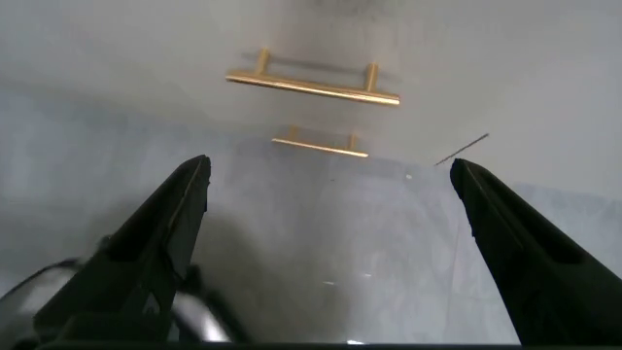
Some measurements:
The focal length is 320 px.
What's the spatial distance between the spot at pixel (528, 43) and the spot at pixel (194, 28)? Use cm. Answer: Around 23.1 centimeters.
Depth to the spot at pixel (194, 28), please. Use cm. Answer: Around 24.8 centimeters.
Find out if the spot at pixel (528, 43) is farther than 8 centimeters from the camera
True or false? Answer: True.
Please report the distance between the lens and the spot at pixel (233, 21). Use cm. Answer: Around 22.8 centimeters.
